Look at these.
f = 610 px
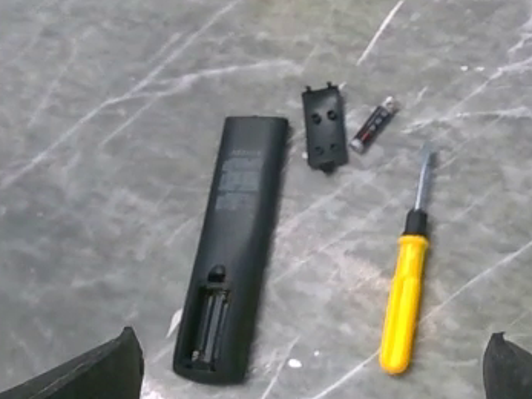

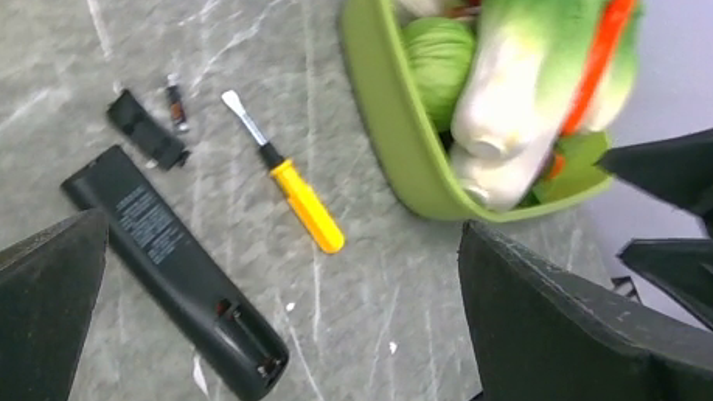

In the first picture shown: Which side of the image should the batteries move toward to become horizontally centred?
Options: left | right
left
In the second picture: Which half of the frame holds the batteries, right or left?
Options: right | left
left
